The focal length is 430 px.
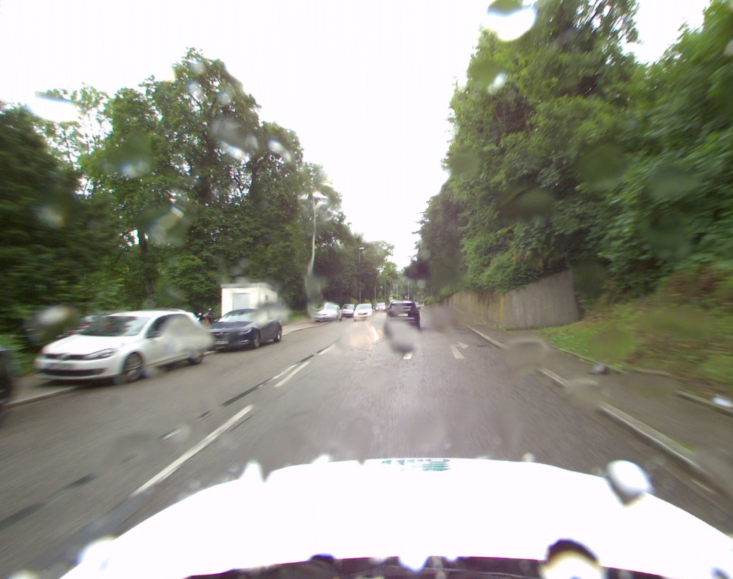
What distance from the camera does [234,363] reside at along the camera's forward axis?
11875 mm

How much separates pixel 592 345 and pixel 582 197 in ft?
20.8

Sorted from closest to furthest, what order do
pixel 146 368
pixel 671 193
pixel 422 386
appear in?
pixel 422 386, pixel 671 193, pixel 146 368

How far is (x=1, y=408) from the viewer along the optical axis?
6372 millimetres

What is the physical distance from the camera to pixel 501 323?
1984 centimetres

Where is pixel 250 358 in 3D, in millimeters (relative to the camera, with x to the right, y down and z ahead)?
(-3328, 2008, 12950)

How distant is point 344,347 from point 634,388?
32.4ft

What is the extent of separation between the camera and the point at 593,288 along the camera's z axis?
14791mm

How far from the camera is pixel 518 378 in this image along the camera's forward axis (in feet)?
26.3

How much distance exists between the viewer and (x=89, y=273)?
12.9 meters

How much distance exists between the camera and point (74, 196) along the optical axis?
1361 centimetres

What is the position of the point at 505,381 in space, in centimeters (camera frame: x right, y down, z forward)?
(267, 172, 783)

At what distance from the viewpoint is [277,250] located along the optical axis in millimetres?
37785

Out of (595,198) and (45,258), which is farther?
(595,198)

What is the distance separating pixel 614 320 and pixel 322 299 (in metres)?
39.1

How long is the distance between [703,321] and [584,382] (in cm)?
224

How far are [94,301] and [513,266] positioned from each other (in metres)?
15.7

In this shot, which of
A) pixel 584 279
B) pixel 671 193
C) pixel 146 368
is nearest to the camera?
pixel 671 193

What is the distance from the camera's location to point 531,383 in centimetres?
750

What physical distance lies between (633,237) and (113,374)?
1280 centimetres

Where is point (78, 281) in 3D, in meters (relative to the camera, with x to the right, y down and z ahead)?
(-7.44, -0.20, 12.01)

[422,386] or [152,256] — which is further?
[152,256]

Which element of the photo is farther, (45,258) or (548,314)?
(548,314)
